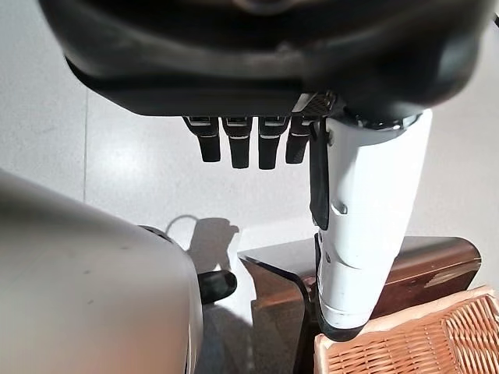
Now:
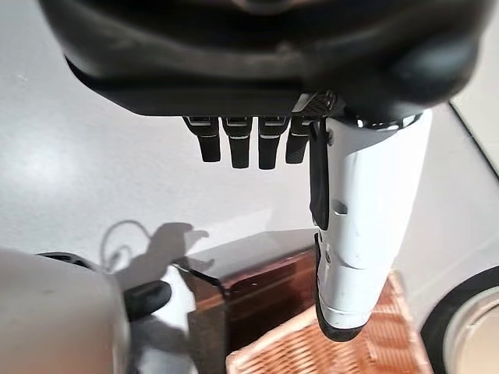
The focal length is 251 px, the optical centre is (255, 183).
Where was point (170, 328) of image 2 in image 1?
[235, 318]
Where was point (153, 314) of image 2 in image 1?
[218, 303]
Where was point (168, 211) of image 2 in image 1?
[235, 205]
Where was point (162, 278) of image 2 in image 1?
[228, 269]
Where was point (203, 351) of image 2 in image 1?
[265, 345]
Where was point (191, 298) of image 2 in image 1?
[254, 292]
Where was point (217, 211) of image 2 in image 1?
[281, 208]
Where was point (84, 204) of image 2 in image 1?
[163, 194]
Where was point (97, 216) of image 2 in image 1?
[173, 206]
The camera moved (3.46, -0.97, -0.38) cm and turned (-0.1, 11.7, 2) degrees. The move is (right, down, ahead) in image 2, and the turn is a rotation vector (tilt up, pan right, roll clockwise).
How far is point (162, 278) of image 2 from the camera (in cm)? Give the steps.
Same point in image 1: (228, 269)
Lens distortion: small
With the camera's turn undone = (228, 269) rotated by (0.1, -11.7, -2) degrees = (177, 274)
Shift in x = 177 - 162 = 15 px
Pixels from centre = 177 - 255 = -78 px
Depth = (focal length * move right - pixels from centre * move ahead) / shift = (251 * 3.46 - (-78) * (-0.38)) / 15 = (868.46 - 29.64) / 15 = 838.82 / 15 = 55.9 cm
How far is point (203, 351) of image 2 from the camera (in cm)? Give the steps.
Same point in image 1: (265, 345)
Lens distortion: small
With the camera's turn undone = (265, 345) rotated by (0.1, -11.7, -2) degrees = (219, 347)
Shift in x = 219 - 203 = 16 px
Pixels from centre = 219 - 255 = -36 px
Depth = (focal length * move right - pixels from centre * move ahead) / shift = (251 * 3.46 - (-36) * (-0.38)) / 16 = (868.46 - 13.68) / 16 = 854.78 / 16 = 53.4 cm
